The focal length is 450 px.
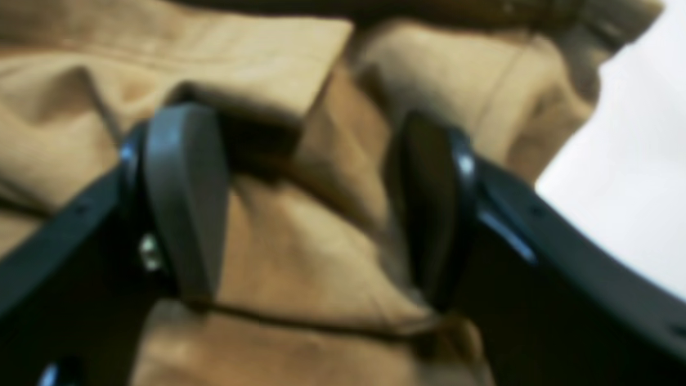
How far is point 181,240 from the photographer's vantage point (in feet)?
0.269

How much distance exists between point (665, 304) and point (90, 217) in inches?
3.34

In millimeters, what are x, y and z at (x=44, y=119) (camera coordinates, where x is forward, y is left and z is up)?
(108, 76, 19)

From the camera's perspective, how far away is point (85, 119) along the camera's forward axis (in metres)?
0.109

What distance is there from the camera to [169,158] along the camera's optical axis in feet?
0.255

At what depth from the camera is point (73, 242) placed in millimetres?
67

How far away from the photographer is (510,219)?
0.251ft

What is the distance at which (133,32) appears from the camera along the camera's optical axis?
0.362ft

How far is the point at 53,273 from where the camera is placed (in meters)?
0.061

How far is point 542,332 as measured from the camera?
0.070 meters

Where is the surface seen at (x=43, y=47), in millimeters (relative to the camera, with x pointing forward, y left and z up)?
(111, 78, 38)

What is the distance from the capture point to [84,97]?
0.110 metres

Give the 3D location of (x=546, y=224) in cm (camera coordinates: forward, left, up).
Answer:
(7.4, -3.2, -0.5)
